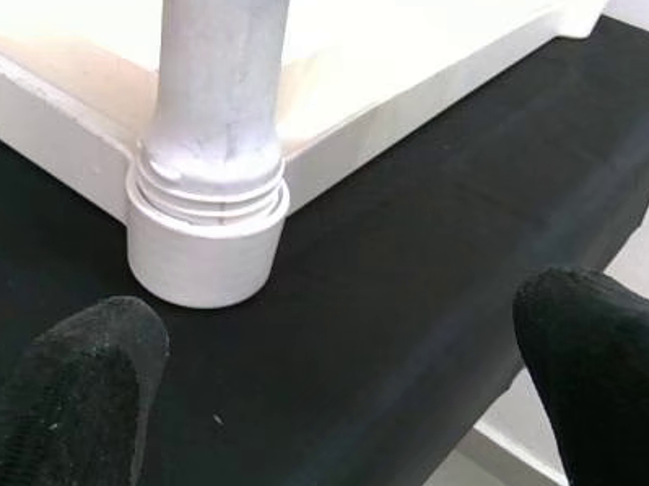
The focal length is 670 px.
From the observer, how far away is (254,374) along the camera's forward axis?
0.243 metres

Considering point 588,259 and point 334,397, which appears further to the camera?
point 588,259

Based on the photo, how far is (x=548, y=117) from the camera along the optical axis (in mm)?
484

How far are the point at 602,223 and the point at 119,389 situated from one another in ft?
1.220

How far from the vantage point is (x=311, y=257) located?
0.993 ft

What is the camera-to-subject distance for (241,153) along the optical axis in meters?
0.222

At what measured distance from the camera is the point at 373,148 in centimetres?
36.4

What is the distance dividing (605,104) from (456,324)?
1.029 feet

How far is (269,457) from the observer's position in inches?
8.70

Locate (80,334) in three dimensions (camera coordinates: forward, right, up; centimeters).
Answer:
(8.0, -3.0, -1.1)

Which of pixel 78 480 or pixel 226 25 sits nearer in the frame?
pixel 78 480

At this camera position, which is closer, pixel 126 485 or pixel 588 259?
pixel 126 485

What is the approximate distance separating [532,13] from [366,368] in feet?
1.231

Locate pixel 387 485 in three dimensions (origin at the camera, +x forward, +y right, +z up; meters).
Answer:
(0.242, 0.023, -0.088)

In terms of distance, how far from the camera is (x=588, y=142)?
465 millimetres

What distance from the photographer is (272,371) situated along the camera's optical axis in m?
0.247

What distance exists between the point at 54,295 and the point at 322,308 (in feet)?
0.351

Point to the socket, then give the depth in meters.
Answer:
(205, 243), 0.230 meters
